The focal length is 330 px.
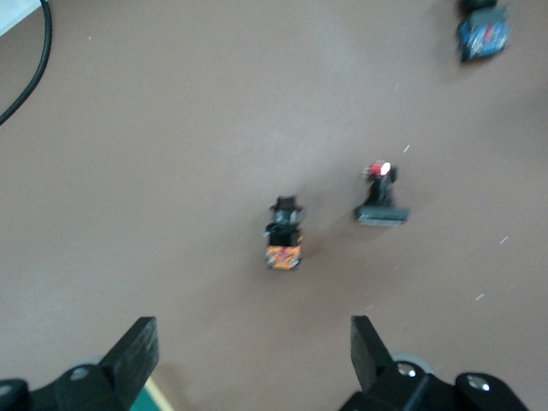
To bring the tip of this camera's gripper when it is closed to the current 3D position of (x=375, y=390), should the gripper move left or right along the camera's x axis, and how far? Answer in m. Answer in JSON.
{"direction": "right", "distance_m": 0.039}

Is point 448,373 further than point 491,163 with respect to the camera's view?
Yes

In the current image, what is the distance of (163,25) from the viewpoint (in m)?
0.363

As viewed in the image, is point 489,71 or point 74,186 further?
point 74,186

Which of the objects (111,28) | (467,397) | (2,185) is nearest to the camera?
(467,397)

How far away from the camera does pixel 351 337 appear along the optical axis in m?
0.147

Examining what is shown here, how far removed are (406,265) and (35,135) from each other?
1.493ft

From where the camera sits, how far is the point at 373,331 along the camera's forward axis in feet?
0.431

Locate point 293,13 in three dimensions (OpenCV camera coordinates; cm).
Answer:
(1.8, -20.5, 34.9)

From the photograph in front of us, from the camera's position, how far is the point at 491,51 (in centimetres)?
31.9

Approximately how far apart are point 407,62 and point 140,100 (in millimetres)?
293

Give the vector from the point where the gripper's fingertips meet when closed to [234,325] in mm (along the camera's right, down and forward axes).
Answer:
(-38, 80, 225)

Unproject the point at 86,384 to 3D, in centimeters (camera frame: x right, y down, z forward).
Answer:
(-5.8, 5.4, 10.0)

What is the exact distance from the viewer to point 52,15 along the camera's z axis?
37.4cm

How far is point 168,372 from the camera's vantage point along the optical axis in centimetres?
40.2

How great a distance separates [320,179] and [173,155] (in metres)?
0.168

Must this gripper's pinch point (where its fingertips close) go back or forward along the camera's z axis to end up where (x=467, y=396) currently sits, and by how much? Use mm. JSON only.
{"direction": "back", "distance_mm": 73}

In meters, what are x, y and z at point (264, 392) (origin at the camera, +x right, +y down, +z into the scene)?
(-0.014, 0.222, 0.394)

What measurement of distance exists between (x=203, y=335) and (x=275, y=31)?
35.4 centimetres

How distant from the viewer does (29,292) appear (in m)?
0.409

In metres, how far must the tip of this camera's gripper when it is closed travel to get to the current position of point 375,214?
0.210

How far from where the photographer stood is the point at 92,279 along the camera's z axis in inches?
15.75

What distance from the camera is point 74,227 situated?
1.299ft

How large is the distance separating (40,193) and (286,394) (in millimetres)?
381

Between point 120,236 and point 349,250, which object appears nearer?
point 349,250

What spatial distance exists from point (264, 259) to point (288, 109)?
0.170 metres

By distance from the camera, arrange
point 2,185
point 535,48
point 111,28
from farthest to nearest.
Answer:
1. point 2,185
2. point 111,28
3. point 535,48
